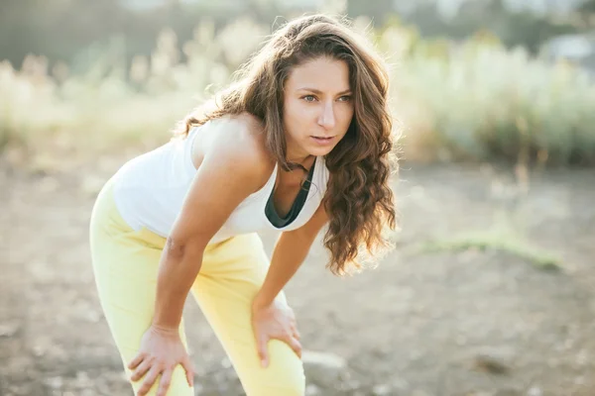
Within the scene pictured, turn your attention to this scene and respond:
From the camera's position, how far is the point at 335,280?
14.5ft

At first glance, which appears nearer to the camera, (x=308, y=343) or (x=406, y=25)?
(x=308, y=343)

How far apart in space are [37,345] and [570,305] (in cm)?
281

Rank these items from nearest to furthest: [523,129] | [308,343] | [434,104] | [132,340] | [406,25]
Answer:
[132,340]
[308,343]
[523,129]
[434,104]
[406,25]

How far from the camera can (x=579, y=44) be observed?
9.90m

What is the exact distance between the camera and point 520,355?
3422 millimetres

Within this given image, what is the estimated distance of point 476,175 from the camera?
21.7ft

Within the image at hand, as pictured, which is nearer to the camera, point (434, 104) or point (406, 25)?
point (434, 104)

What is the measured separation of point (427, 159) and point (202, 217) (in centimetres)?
544

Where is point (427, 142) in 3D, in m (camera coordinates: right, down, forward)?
(1.31, -0.56, 7.14)

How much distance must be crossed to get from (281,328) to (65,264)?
264 centimetres

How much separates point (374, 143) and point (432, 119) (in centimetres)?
522

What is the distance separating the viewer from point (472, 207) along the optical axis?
5691mm

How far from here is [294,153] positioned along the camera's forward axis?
6.62ft

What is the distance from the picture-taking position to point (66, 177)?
6.44 m

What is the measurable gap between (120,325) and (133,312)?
0.16 ft

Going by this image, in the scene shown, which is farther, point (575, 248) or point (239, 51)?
point (239, 51)

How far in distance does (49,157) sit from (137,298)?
519 centimetres

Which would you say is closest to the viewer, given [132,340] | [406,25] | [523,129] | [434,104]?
[132,340]

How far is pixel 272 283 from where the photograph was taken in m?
2.32

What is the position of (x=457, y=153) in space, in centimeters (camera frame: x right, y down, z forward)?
(161, -44, 713)

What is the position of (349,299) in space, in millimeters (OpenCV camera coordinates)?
(302, 590, 4125)

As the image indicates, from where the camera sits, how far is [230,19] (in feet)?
41.1
